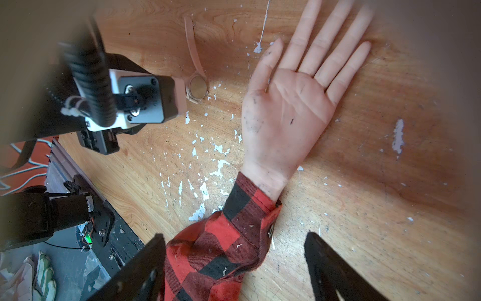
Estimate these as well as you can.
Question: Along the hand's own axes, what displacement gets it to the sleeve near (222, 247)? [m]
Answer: 0.014 metres left, 0.073 metres down, 0.048 metres forward.

